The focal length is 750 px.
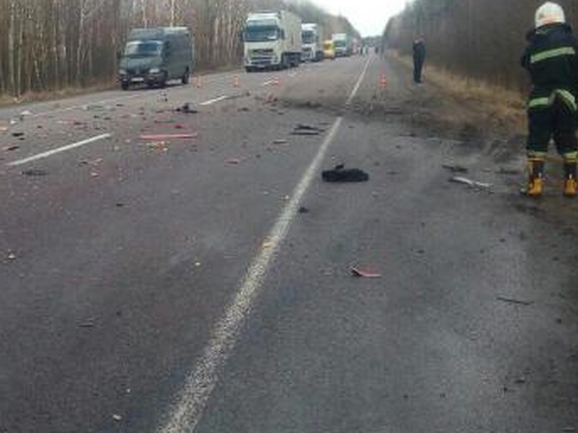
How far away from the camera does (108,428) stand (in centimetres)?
339

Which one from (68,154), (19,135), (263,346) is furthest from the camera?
(19,135)

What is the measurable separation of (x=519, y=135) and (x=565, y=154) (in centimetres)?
715

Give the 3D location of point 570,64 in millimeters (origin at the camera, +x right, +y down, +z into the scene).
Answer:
(3210, -1756, 9092)

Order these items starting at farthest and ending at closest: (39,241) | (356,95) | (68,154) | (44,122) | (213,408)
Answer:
(356,95)
(44,122)
(68,154)
(39,241)
(213,408)

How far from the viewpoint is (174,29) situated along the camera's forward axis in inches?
1407

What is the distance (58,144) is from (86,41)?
3994 cm

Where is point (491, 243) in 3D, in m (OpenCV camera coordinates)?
(1.83, 0.24, 7.18)

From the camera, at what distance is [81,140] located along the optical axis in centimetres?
1361

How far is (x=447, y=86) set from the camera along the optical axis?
35588 millimetres

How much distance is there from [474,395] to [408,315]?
117 cm

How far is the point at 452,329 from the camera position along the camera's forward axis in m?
4.91

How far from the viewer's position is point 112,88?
39.2m

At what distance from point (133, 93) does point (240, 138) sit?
675 inches

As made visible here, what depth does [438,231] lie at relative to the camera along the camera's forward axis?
7.54 meters

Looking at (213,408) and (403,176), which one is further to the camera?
(403,176)

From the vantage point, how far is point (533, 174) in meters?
9.39

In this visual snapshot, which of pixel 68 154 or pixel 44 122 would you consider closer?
pixel 68 154

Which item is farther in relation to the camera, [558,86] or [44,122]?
[44,122]

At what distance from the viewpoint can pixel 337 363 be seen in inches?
168

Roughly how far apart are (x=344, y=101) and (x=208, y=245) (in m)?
17.3

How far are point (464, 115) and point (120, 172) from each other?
12925 mm

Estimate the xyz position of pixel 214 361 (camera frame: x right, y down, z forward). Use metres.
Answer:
(-0.42, 0.81, 4.17)
